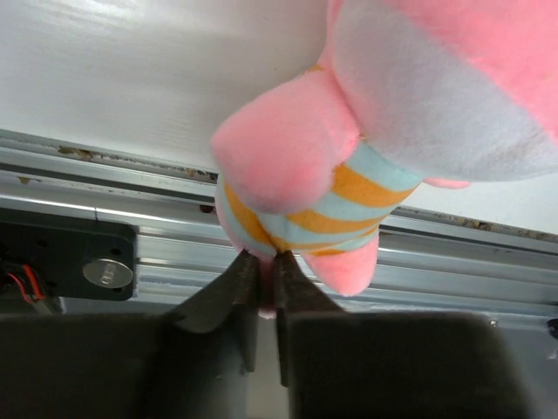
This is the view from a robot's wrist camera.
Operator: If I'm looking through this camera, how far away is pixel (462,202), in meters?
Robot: 0.217 m.
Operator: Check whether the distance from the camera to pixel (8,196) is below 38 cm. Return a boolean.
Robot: True
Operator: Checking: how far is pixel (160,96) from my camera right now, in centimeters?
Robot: 15.2 cm.
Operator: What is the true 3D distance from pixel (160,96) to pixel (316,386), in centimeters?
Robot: 15.1 cm.
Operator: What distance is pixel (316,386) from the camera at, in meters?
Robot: 0.029 m.
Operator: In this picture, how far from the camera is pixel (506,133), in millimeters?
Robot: 84 mm.
